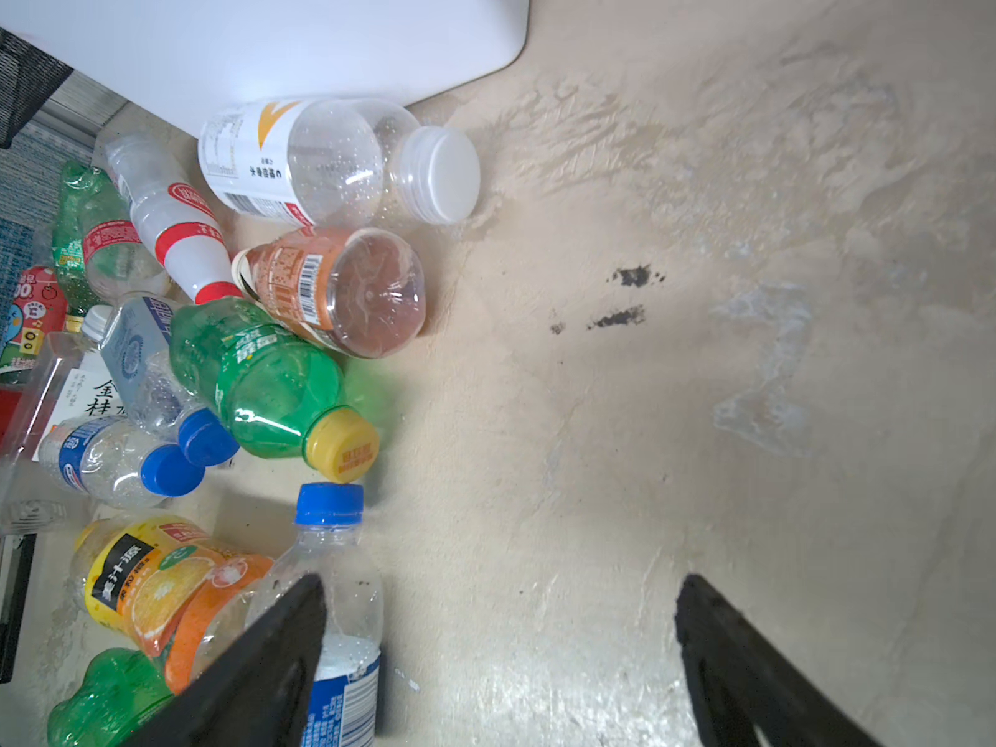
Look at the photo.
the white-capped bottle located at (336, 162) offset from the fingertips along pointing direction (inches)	6.9
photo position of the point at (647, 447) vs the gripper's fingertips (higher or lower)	higher
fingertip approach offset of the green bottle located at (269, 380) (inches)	4.7
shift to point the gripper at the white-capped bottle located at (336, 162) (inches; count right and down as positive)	-3.4, -3.2
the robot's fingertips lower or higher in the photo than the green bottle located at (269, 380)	lower
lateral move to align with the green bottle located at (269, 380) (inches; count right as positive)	-4.5
